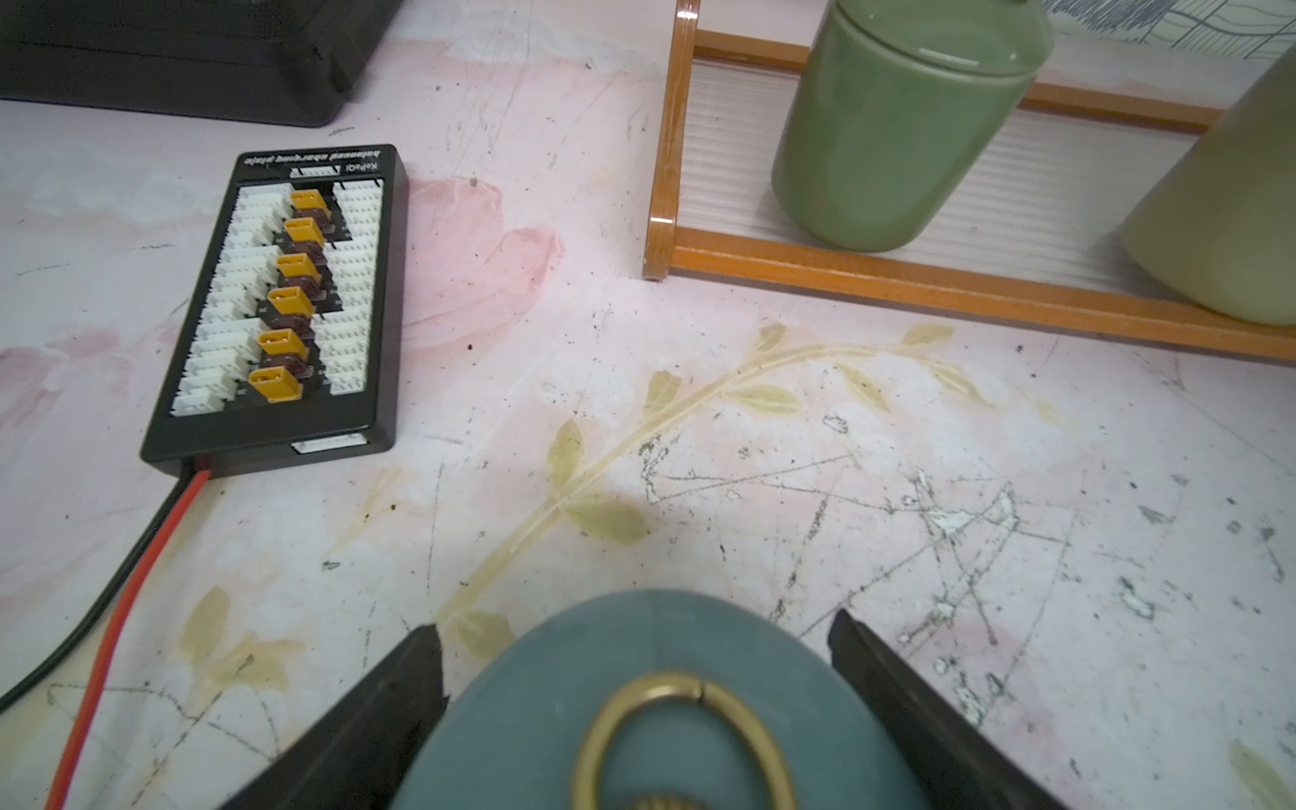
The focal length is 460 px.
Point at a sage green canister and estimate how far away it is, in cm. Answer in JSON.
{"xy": [920, 71], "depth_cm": 14.2}
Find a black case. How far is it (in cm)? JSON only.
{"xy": [245, 60], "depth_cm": 21.2}
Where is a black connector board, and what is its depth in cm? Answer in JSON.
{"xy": [281, 381], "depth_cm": 14.9}
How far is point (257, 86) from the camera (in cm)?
22.2
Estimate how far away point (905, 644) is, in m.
0.145
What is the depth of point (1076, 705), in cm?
14.1
